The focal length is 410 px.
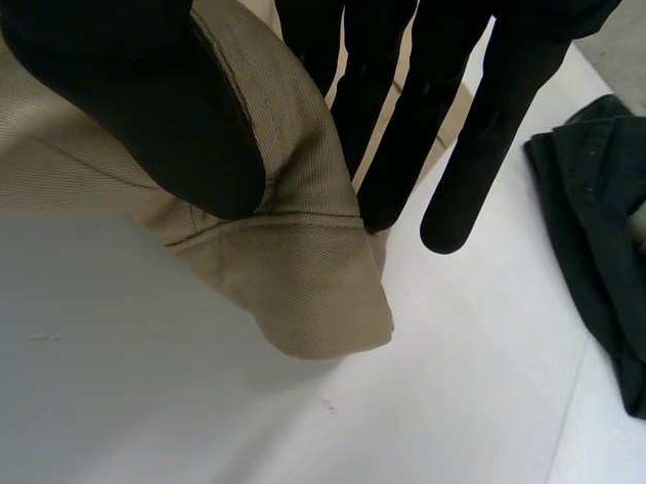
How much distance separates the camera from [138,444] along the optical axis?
131mm

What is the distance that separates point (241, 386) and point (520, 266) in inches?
8.21

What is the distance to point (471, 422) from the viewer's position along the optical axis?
0.675ft

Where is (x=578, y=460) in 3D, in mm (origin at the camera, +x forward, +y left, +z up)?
(237, -150, -128)

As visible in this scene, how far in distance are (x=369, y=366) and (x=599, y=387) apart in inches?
7.40

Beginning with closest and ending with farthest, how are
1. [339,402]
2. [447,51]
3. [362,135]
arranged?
[447,51]
[362,135]
[339,402]

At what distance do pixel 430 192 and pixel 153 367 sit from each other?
19.1 centimetres

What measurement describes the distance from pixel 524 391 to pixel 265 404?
6.32 inches

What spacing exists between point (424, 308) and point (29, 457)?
0.577 ft

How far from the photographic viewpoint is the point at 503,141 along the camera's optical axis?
0.113 metres

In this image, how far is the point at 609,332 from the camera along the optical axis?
0.279m

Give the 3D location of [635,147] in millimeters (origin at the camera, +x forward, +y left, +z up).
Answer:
(251, -195, 59)

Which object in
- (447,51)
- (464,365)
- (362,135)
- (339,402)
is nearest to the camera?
(447,51)

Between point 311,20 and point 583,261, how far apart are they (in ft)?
0.855

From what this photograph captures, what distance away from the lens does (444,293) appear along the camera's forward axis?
0.757 feet

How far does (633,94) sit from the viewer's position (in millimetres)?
557

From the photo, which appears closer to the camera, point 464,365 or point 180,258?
point 180,258

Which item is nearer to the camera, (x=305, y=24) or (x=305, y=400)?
(x=305, y=24)

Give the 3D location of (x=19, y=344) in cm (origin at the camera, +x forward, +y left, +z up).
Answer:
(12.5, 9.5, -3.2)

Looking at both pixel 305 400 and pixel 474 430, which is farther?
pixel 474 430

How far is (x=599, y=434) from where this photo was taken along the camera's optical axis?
25.4 centimetres

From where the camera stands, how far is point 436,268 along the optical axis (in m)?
0.235

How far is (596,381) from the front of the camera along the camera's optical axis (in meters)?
0.271
